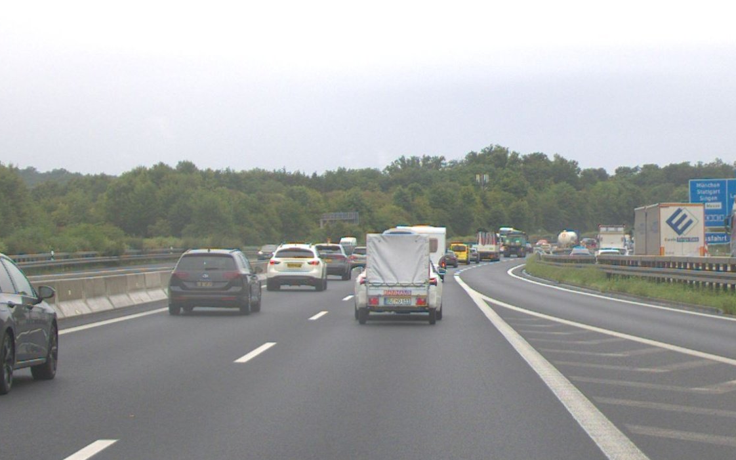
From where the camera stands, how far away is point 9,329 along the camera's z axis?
21.8 metres

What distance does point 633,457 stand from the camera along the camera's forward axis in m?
16.2

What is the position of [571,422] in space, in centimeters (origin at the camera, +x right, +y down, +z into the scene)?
(176, 166, 1938)

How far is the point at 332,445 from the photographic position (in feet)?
56.5

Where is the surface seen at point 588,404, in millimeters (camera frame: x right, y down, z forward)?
(2109, 1665, 21483)

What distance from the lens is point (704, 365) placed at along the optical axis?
28806mm

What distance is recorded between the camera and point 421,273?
43.4 m

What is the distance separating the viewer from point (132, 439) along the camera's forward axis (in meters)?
17.4

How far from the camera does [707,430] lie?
18.7 metres

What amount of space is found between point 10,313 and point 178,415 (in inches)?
114

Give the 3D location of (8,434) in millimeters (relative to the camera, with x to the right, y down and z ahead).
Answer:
(-2860, 1613, 18002)

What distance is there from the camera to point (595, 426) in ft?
62.5

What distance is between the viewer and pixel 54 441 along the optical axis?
694 inches

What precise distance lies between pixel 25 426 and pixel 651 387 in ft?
27.5

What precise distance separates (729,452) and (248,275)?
3247 cm
